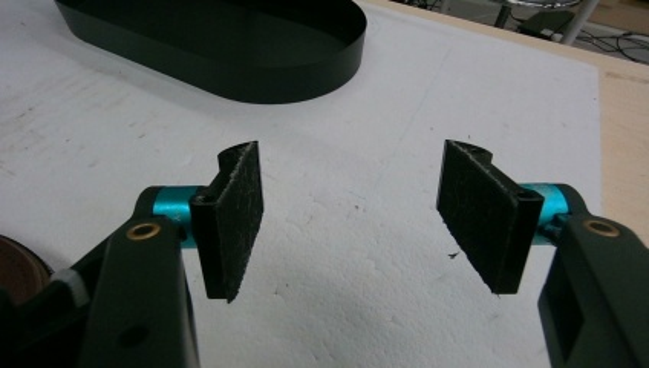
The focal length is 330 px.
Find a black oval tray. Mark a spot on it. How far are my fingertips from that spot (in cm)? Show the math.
Where the fingertips would meet: pixel (350, 203), depth ≈ 11.2 cm
Black oval tray: pixel (271, 51), depth ≈ 28.9 cm
Forward = object depth − fingertip depth = 28.9 − 11.2 = 17.7 cm
Right of the fingertips ≈ -5.5 cm
Down from the fingertips ≈ -12.2 cm
Distance = √(forward² + right² + down²) = √(17.7² + (-5.5)² + (-12.2)²) = 22.2 cm
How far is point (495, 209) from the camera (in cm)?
8.1
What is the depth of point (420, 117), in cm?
23.8
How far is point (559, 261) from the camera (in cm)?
7.2
